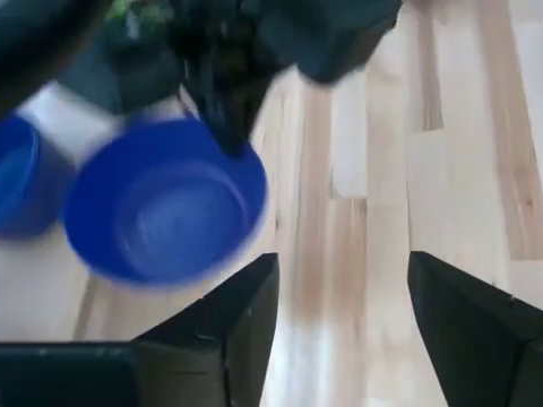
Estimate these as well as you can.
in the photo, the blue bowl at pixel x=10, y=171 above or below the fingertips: above
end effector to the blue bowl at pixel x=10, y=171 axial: 8.8 in
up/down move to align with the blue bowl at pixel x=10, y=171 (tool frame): down 1.0 in
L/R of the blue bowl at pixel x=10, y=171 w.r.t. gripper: left
